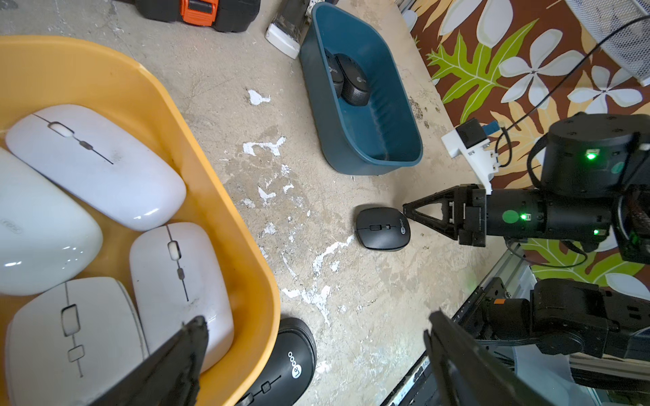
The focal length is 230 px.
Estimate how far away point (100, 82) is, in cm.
17.4
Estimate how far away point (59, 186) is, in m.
0.16
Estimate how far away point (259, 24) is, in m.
0.34
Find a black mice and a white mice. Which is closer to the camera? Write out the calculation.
Black mice: at (382, 223), depth ≈ 31.5 cm
White mice: at (64, 140), depth ≈ 16.0 cm
Comparison: 16.0 < 31.5
Closer: white mice
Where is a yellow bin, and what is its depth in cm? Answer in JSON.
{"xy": [52, 69], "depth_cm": 15.5}
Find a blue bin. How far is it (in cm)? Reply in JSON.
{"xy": [371, 141], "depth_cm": 39.5}
